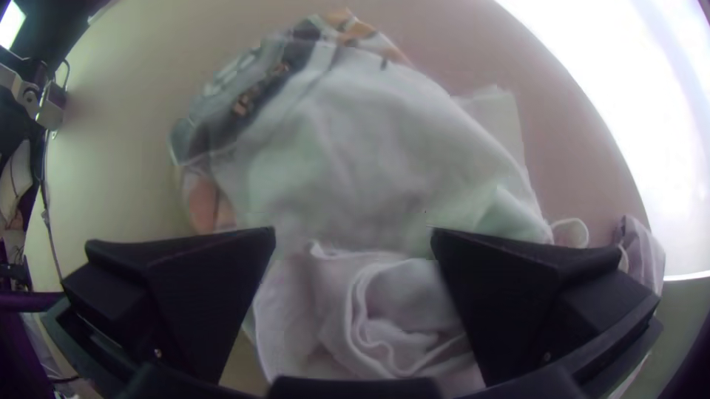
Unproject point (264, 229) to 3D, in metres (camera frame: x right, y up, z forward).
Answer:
(-0.037, -0.024, 0.096)

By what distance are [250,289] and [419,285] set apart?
0.066m

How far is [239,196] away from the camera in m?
0.115

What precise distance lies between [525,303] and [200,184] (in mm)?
155

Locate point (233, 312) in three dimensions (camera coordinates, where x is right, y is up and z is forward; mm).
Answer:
(-41, -48, 68)

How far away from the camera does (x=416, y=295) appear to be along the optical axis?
0.296ft

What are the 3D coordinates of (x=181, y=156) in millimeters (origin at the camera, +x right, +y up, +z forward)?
(-107, 8, 130)

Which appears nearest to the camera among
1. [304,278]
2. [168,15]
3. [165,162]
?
[304,278]

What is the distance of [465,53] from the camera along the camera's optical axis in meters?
0.225

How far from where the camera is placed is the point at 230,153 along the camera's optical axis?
119mm

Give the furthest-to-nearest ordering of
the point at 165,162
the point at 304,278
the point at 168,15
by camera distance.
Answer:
the point at 168,15
the point at 165,162
the point at 304,278

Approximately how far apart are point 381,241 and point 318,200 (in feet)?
0.107

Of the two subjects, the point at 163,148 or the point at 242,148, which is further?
the point at 163,148

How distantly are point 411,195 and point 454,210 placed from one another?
2.0 cm

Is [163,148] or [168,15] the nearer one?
[163,148]

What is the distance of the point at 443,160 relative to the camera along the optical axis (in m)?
0.102

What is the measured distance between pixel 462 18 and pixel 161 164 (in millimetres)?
358

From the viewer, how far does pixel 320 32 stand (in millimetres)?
122

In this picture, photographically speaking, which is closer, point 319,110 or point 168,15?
point 319,110

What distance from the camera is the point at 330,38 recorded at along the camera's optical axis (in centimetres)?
12.0

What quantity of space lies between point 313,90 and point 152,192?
0.198 m

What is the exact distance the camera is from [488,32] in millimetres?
236

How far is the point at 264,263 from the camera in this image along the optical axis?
9.4 centimetres
